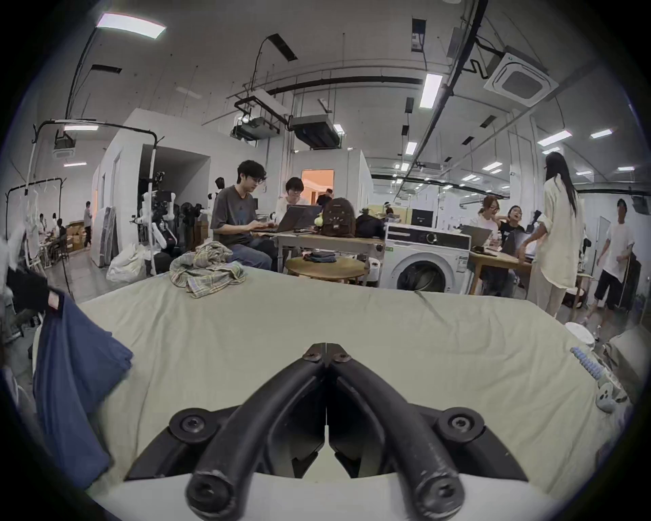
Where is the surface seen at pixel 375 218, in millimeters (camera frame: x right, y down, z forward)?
(364, -303, 1340)

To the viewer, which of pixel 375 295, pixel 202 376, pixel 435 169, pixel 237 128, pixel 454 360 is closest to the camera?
pixel 202 376

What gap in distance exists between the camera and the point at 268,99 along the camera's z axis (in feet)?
9.857

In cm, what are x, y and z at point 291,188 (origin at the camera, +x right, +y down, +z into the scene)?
(-37.3, -79.7, 202.6)

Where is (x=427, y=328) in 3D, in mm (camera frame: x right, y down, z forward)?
(307, 205, 509)

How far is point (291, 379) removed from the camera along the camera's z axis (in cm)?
7.4

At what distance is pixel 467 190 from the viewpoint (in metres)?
6.070

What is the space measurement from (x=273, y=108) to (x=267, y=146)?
6.472 ft

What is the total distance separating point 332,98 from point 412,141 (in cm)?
299.3

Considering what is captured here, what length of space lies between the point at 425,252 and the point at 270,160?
5.902 m

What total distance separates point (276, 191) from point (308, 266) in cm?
480.6

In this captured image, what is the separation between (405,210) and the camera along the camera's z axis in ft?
22.065

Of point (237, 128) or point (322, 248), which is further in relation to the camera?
point (237, 128)

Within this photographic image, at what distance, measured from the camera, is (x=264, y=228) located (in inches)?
57.04

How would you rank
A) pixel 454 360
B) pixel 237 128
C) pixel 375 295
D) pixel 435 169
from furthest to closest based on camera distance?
pixel 435 169 → pixel 237 128 → pixel 375 295 → pixel 454 360

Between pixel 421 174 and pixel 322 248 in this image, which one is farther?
pixel 421 174

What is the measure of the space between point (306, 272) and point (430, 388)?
1.284m

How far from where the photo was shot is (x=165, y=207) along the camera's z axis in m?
2.161

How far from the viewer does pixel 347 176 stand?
575.7 centimetres

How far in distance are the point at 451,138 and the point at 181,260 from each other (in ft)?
30.118

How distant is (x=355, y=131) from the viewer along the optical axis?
6301 mm

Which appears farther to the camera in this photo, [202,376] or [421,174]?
[421,174]

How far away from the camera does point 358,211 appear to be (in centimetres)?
610.5
